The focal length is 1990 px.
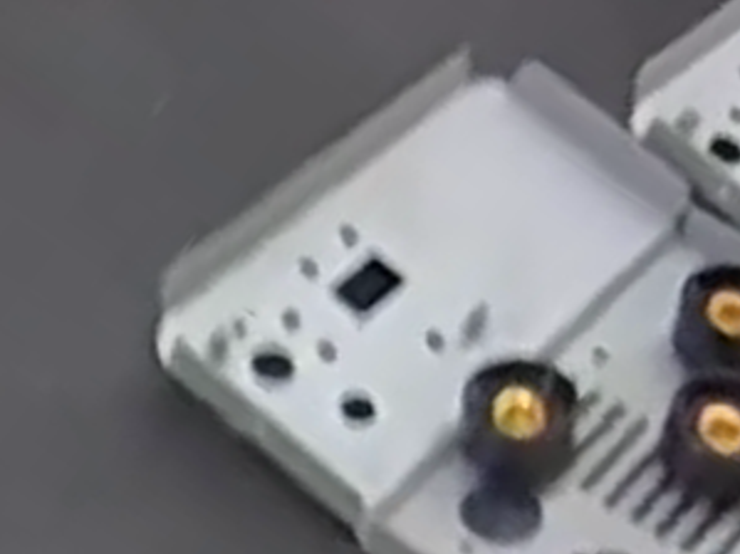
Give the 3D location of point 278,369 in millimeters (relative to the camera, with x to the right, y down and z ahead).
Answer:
(-24, 25, 528)

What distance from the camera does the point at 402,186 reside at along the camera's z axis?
22.72 inches

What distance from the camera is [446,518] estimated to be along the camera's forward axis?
51.8 centimetres

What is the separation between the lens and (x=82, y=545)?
506 mm

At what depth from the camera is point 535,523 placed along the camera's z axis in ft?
1.701

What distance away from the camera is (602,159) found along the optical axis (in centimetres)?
60.2

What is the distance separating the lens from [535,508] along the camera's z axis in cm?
52.3

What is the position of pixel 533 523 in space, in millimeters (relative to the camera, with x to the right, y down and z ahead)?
(43, 64, 519)

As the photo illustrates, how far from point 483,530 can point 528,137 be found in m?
0.139

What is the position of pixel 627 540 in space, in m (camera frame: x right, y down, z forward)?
(0.067, 0.069, 0.518)

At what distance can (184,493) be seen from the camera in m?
0.523

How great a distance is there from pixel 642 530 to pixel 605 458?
2.5 cm

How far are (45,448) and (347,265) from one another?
9.6cm

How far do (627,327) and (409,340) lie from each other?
68 mm

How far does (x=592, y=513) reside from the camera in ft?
1.715

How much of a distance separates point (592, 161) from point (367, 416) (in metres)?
0.125

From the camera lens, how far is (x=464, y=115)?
59.9 centimetres
